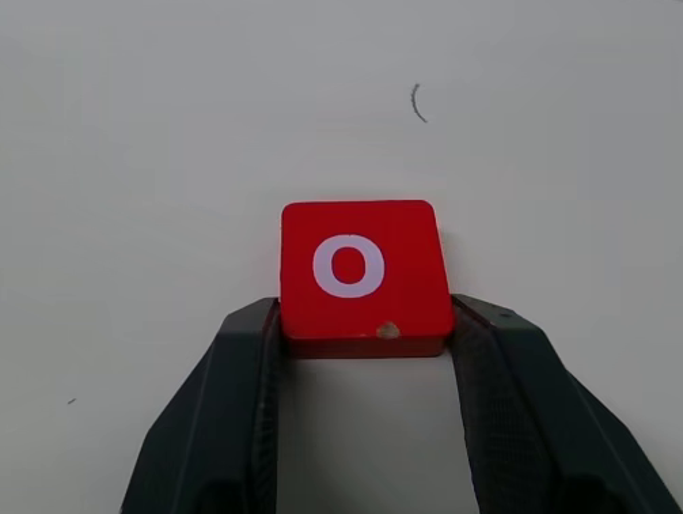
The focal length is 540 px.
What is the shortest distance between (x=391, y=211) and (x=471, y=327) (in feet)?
0.094

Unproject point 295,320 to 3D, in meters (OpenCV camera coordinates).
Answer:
(-0.008, 0.011, 0.092)

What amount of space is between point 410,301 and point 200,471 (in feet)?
0.155

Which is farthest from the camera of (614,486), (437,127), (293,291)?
(437,127)

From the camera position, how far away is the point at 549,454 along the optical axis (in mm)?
62

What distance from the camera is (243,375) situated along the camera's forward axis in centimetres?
7.0

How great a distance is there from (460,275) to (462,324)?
2.8 cm

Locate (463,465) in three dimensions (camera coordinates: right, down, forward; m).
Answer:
(0.021, 0.037, 0.095)

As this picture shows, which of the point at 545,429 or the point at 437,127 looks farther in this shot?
the point at 437,127

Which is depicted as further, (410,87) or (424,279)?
(410,87)

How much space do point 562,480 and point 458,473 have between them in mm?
36

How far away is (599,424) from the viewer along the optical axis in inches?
2.56

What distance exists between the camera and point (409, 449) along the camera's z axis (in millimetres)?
96

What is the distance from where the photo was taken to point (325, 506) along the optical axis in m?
0.088

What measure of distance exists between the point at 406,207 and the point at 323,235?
0.057 feet

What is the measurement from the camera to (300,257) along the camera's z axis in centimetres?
9.7

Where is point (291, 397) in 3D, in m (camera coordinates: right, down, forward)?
(-0.009, 0.027, 0.101)

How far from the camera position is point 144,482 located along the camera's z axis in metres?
0.059

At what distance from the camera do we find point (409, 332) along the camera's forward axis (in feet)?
0.299

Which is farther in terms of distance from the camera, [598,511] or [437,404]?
[437,404]

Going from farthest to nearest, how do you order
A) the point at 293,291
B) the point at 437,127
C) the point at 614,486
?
the point at 437,127 → the point at 293,291 → the point at 614,486

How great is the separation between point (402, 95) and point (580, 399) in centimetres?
9.7

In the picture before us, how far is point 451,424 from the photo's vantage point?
100 millimetres
